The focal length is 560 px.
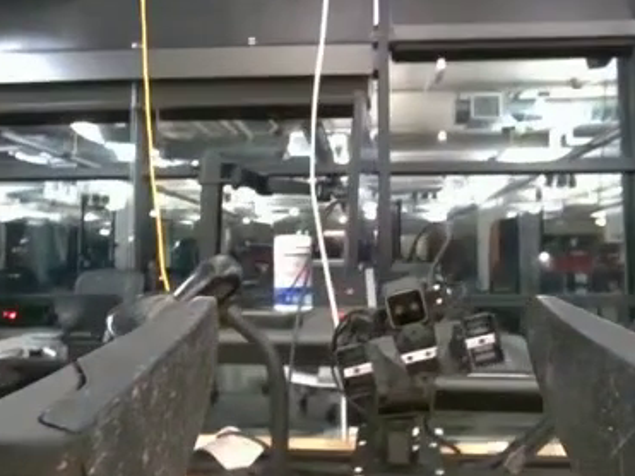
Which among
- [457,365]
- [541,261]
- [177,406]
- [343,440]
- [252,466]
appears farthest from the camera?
[541,261]

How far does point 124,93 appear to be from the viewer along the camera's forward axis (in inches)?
141.22

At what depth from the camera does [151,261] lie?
3.596 metres

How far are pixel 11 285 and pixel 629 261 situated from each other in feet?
13.363

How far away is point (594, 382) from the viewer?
0.084 meters

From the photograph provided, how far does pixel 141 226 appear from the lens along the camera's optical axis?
3625 millimetres

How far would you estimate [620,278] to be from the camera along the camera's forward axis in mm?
3635

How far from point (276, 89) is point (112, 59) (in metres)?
1.056

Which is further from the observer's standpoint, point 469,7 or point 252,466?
point 469,7

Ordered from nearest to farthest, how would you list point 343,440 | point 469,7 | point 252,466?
1. point 252,466
2. point 343,440
3. point 469,7

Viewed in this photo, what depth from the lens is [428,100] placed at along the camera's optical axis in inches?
142.43

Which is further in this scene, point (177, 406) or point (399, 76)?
point (399, 76)

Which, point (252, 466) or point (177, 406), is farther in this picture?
point (252, 466)

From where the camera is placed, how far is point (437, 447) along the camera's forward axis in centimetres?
80.1

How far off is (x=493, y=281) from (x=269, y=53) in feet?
6.824

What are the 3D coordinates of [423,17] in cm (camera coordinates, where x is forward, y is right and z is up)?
(342.5, 66.7, 138.0)

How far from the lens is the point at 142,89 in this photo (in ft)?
11.722

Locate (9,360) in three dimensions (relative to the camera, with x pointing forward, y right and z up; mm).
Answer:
(1966, -1081, -429)

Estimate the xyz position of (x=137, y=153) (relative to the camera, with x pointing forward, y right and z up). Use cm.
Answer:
(365.0, -117.9, 55.8)

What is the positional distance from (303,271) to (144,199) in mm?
2368

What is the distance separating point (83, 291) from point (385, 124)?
2.051 meters

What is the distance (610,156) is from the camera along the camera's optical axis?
3.507 m

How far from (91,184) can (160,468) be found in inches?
155.44
